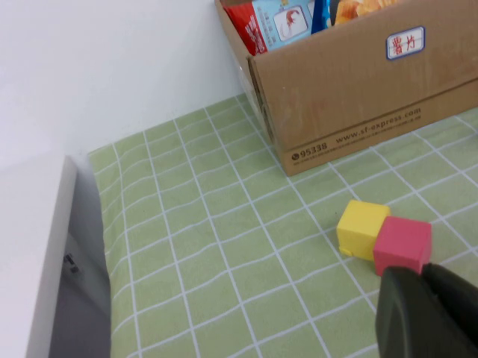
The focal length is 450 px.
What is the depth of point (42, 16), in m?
0.549
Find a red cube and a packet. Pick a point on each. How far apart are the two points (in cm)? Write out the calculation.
Red cube: pixel (404, 240), depth ~ 36.0 cm
Packet: pixel (267, 25), depth ~ 47.3 cm
Gap across the image ~ 23.4 cm
Depth gap = 47.3 - 36.0 = 11.3 cm
Distance = sqrt(gap across the image**2 + depth gap**2) = sqrt(23.4**2 + 11.3**2) = 26.0 cm
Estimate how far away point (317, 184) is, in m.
0.489
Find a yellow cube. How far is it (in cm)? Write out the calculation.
Pixel: (359, 227)
Edge pixels: (350, 255), (370, 203)
Size in pixels = sqrt((370 - 350)**2 + (255 - 203)**2) = 56 px
Physical size ~ 5.0 cm
Distance = focal length * physical size / size in pixels = 450 * 5.0 / 56 = 40.2 cm
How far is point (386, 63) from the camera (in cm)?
43.6
